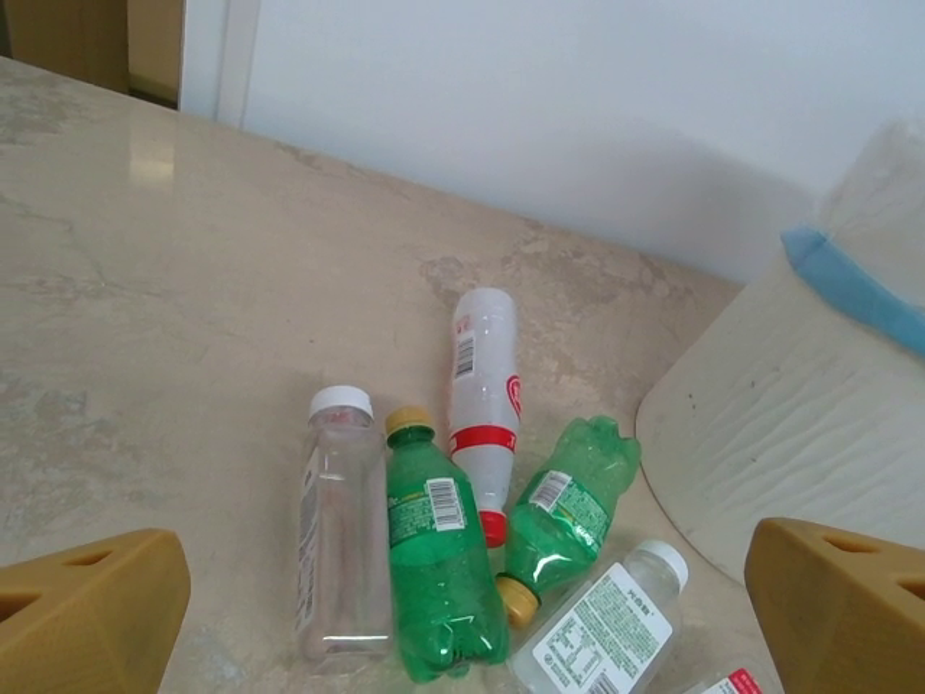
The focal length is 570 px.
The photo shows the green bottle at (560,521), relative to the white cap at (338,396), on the right.
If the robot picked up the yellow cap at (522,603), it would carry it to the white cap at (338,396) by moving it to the left in the frame.
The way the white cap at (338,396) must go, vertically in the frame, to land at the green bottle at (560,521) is down.
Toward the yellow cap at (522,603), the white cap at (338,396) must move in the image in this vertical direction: down.
